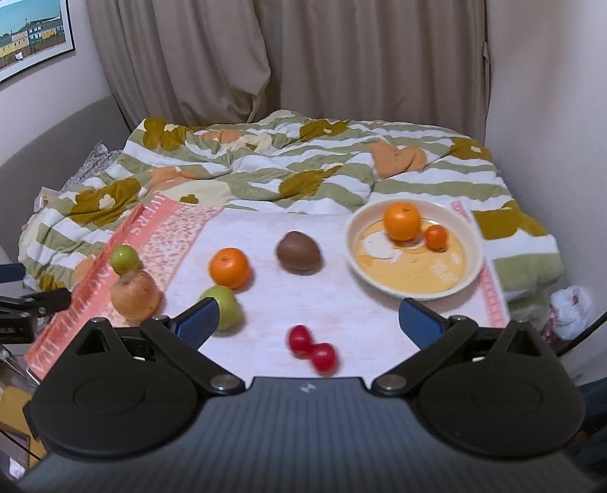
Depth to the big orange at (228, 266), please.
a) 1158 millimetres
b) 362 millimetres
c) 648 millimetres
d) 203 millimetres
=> b
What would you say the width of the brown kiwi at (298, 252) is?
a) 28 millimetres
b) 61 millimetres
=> b
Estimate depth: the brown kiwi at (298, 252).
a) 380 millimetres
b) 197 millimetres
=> a
